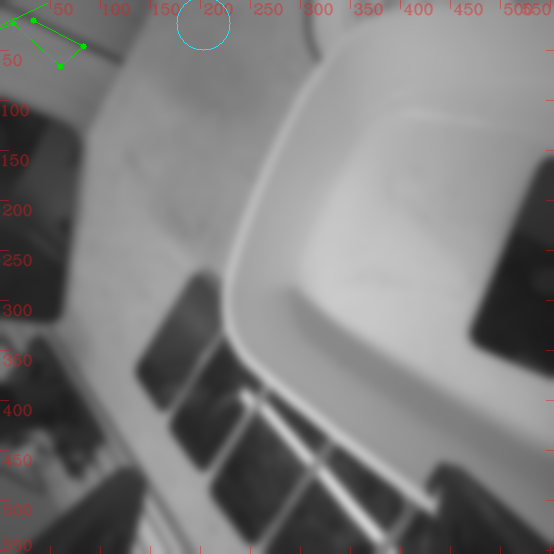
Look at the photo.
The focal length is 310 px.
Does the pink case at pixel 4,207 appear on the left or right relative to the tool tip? Left for the pink case at pixel 4,207.
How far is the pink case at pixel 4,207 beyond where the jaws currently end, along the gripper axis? Roughly 0.132 metres ahead of the tips.
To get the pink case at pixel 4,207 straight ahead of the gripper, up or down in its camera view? Shift up, then it points at the pink case at pixel 4,207.
